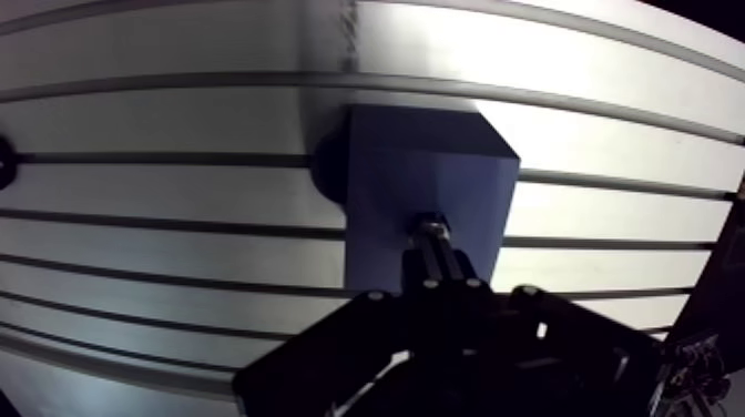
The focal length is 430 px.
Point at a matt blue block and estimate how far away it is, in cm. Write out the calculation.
Location: (432, 161)
Edge pixels: (347, 196), (509, 204)
Apparent size = sqrt((509 - 347)^2 + (204 - 196)^2) = 162 px
Real size: about 7.2 cm
Distance from the camera = focal length * real size / apparent size = 430 * 7.2 / 162 = 19.1 cm
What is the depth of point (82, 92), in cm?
22.8
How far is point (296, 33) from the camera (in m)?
0.213
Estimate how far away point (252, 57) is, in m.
0.218
